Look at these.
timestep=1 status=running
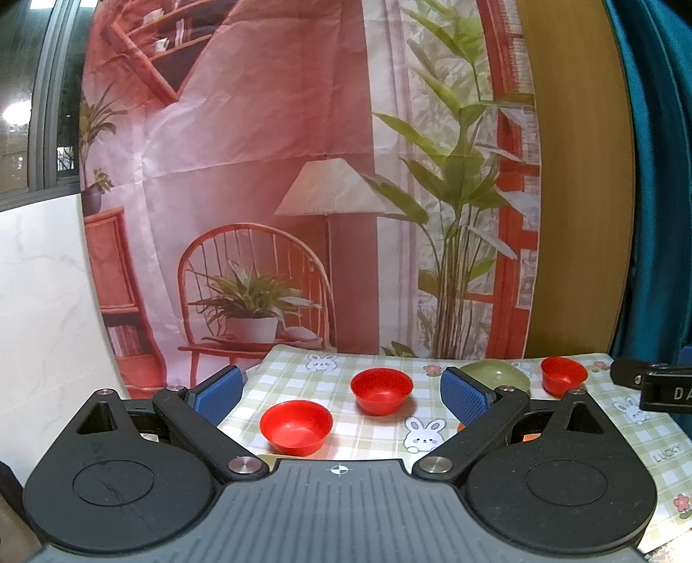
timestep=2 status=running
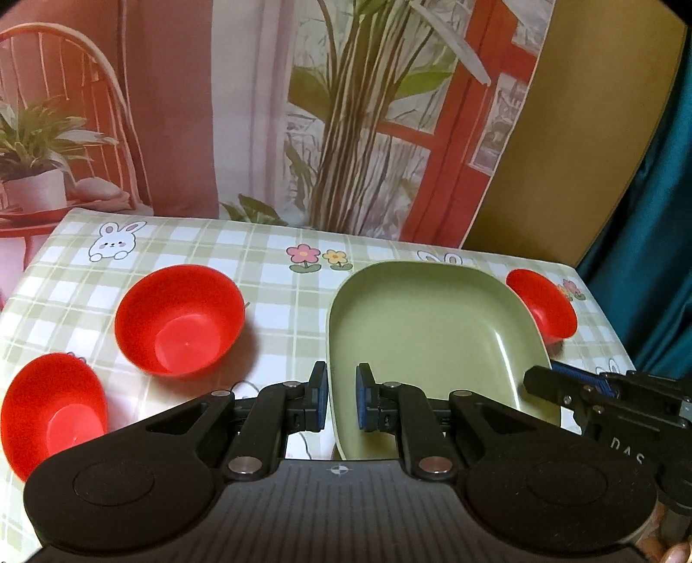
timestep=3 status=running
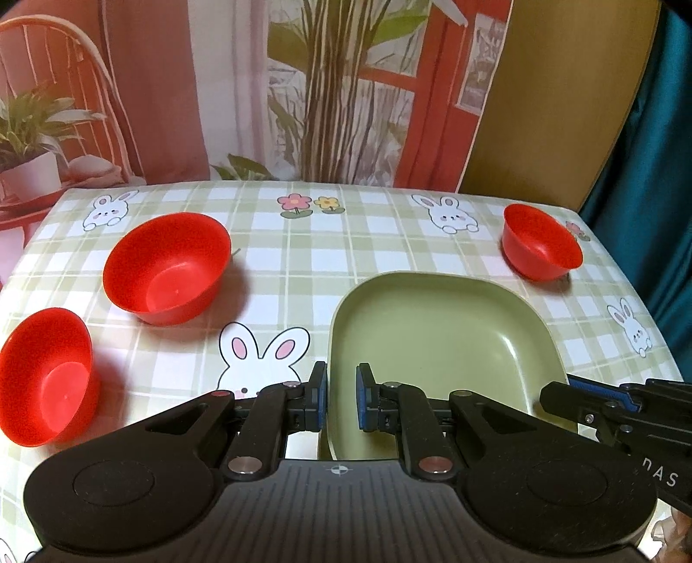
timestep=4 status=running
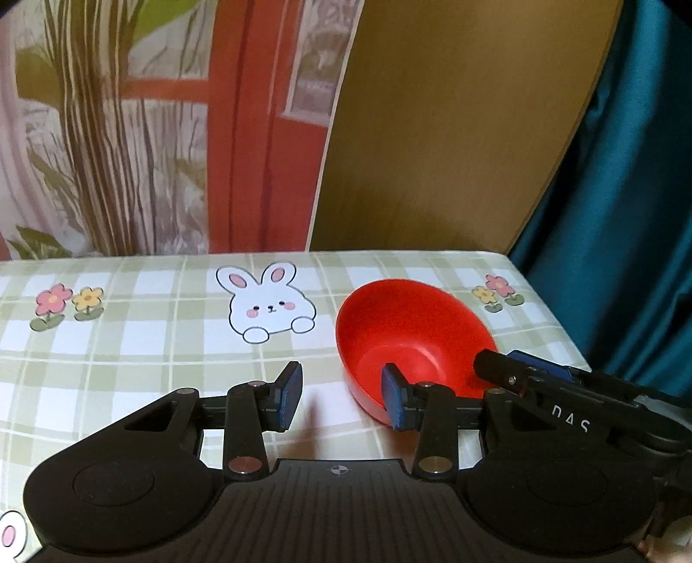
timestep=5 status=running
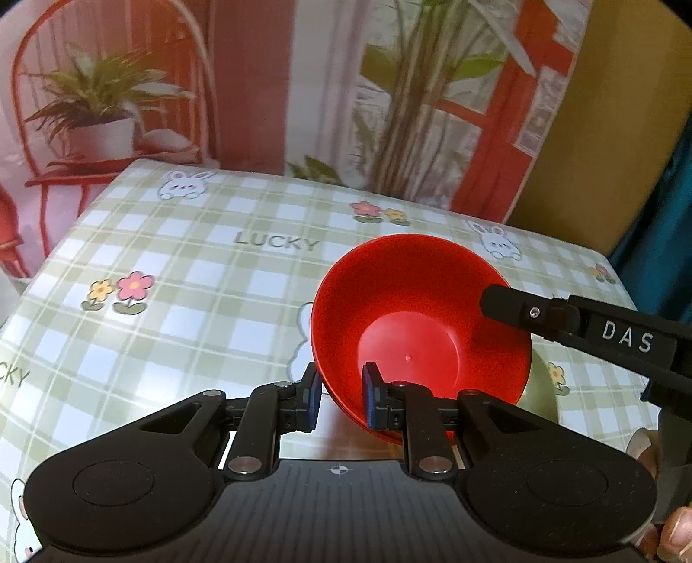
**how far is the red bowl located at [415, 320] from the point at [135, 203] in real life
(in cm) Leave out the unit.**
36.0

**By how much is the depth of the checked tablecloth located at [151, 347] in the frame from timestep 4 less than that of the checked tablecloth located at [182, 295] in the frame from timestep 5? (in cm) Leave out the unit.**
7.3

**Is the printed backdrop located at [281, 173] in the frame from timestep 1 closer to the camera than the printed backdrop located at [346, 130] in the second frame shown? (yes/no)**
no

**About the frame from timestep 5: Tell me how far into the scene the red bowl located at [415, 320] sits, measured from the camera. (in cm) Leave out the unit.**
20.4

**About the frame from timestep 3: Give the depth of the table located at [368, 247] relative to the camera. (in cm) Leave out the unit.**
32.6

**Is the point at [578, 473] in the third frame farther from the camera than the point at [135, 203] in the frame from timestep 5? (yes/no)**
no

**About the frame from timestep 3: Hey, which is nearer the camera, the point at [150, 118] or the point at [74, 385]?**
point at [74, 385]

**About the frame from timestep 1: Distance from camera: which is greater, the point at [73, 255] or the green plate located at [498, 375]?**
point at [73, 255]

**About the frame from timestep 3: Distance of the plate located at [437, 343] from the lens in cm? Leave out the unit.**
19.2

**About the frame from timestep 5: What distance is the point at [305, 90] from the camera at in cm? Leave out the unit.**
35.8

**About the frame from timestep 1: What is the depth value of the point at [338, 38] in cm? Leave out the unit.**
51.4

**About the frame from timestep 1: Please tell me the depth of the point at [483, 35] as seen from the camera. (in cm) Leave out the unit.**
46.7

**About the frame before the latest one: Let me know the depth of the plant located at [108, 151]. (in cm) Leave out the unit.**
19.3

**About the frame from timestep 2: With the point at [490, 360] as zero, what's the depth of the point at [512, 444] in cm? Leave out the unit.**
-12.6

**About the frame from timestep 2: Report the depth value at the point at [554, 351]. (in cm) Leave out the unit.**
34.8

